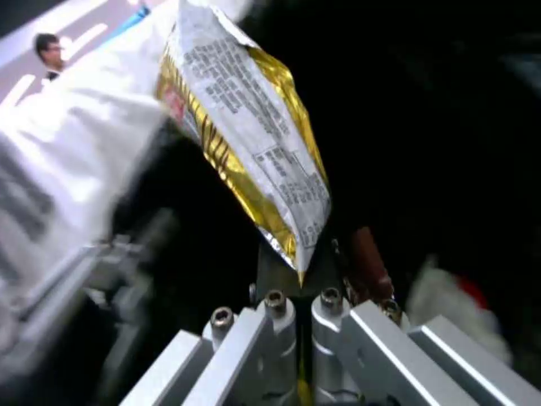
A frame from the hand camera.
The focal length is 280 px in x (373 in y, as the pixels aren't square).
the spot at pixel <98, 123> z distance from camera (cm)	43.1
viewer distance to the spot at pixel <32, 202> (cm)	38.4
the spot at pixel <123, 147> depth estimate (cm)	44.4
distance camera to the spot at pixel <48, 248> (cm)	39.7
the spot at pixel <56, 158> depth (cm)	40.6
